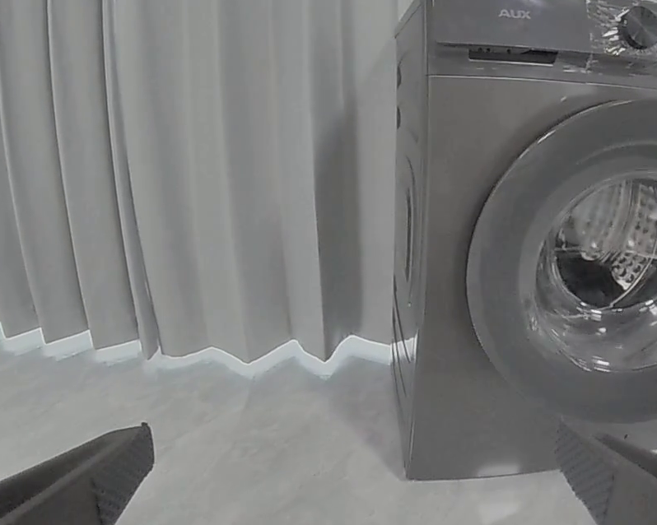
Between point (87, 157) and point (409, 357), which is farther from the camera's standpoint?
point (87, 157)

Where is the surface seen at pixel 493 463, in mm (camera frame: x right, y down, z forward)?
(305, 384, 740)

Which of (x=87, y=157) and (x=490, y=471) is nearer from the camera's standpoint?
(x=490, y=471)

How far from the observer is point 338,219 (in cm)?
102.0

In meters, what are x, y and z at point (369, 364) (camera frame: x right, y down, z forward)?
(0.108, 0.279, 1.148)

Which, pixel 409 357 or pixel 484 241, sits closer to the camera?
pixel 484 241

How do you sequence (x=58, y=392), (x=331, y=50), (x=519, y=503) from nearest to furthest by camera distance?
(x=519, y=503)
(x=331, y=50)
(x=58, y=392)

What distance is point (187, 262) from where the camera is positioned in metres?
1.08

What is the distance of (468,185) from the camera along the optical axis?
54.4 centimetres

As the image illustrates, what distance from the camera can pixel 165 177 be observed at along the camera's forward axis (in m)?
0.98

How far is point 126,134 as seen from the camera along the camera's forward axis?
3.012 ft

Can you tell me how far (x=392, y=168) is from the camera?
3.188ft

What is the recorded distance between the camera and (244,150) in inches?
36.56

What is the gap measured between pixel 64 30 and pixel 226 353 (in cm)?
93.5

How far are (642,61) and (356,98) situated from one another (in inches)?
24.41

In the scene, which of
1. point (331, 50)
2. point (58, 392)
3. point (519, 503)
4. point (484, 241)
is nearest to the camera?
point (484, 241)

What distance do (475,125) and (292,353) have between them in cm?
85.9

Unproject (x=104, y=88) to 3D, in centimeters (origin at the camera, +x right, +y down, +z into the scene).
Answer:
(-54.8, -41.0, 91.3)

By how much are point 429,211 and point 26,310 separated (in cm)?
125.8

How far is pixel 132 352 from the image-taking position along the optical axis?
3.928 feet

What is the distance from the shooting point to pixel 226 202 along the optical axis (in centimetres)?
96.3

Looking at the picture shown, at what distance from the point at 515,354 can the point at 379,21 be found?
742 mm

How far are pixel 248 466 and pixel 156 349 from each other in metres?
0.48
